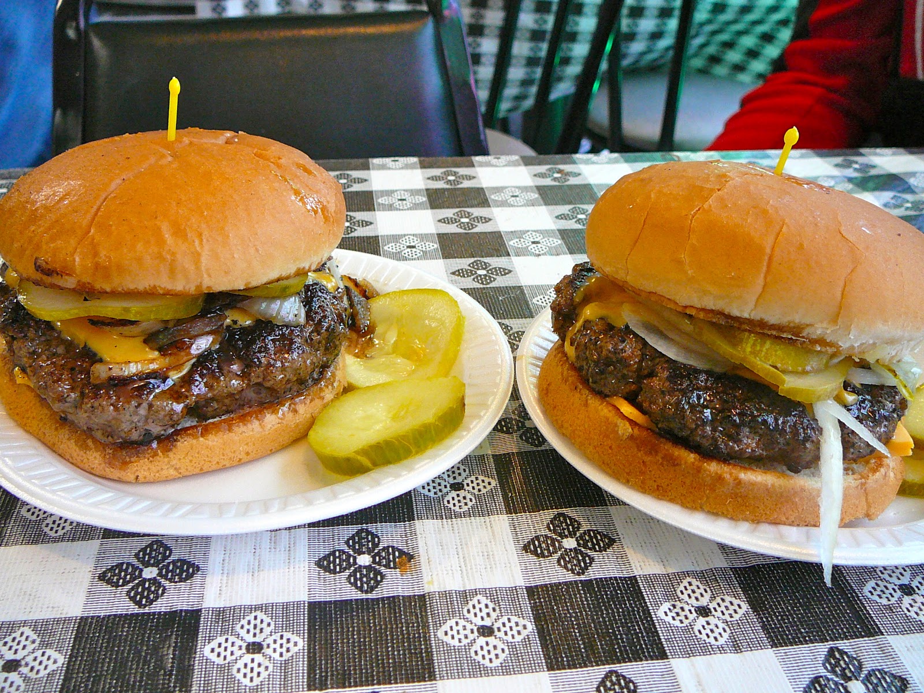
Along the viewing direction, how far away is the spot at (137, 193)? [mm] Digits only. 261
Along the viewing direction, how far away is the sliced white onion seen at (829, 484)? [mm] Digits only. 256
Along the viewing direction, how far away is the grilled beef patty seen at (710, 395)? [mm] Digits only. 267
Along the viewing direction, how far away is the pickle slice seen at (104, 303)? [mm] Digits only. 262
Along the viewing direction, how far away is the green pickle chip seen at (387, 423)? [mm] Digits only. 284
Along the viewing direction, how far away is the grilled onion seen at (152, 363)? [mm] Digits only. 269
